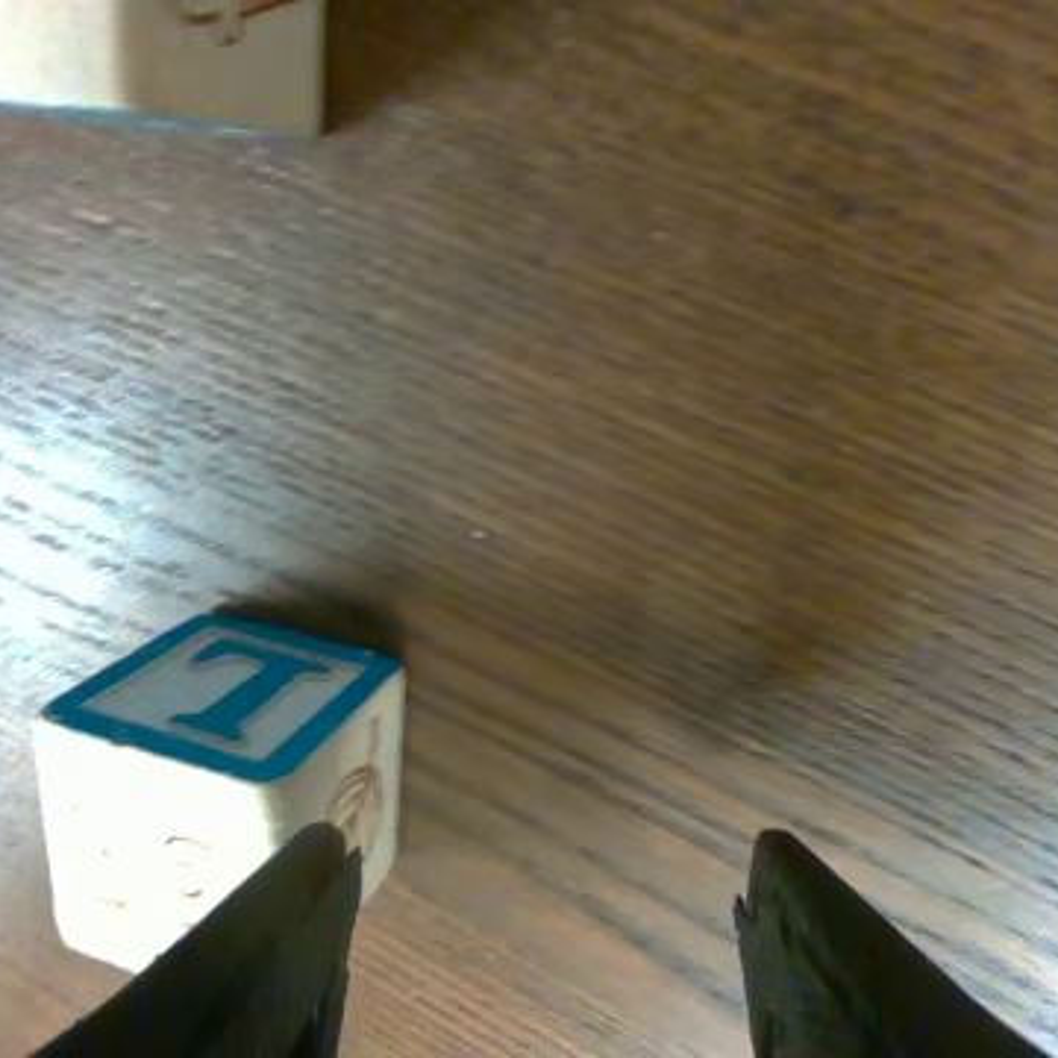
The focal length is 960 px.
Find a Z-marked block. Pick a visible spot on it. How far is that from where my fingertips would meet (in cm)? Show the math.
Where the fingertips would meet: pixel (542, 876), depth ≈ 9.5 cm
Z-marked block: pixel (221, 745), depth ≈ 9.8 cm
Ahead = object depth − fingertip depth = 9.8 − 9.5 = 0.3 cm
Right of the fingertips ≈ -3.3 cm
Down from the fingertips ≈ -1.2 cm
Distance = √(ahead² + right² + down²) = √(0.3² + (-3.3)² + (-1.2)²) = 3.5 cm
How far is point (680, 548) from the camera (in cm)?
10.3
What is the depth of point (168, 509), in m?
0.123
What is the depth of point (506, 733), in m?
0.117
